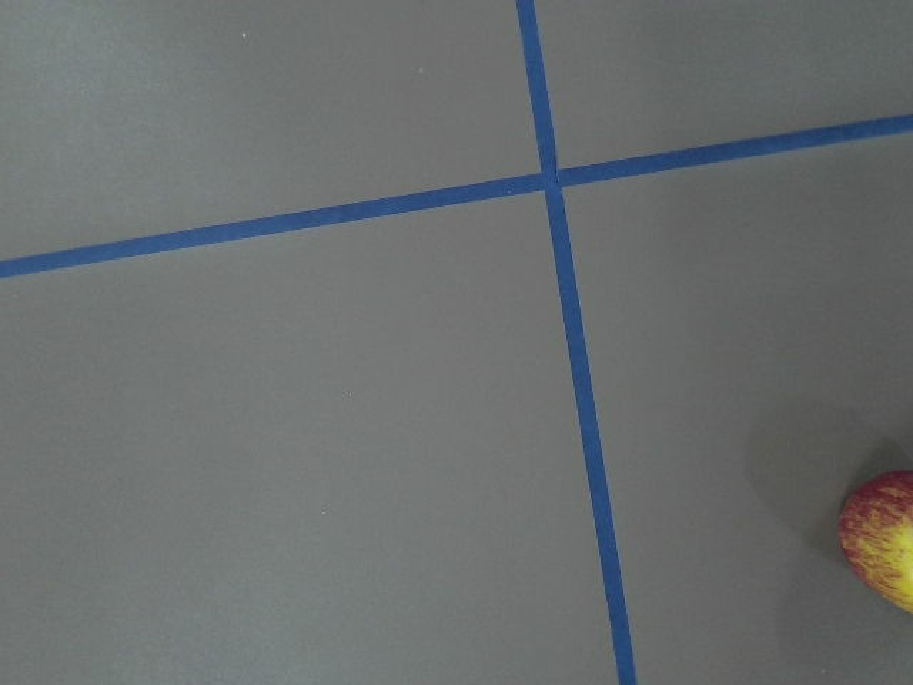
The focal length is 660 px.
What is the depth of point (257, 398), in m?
0.369
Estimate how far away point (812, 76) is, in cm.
34.8
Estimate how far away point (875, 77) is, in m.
0.346
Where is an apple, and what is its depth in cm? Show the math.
Location: (876, 517)
Edges: (875, 478), (875, 591)
Size in pixels = 591 - 478 = 113 px
Real size: about 5.8 cm
Depth = focal length * real size / size in pixels = 660 * 5.8 / 113 = 33.9 cm
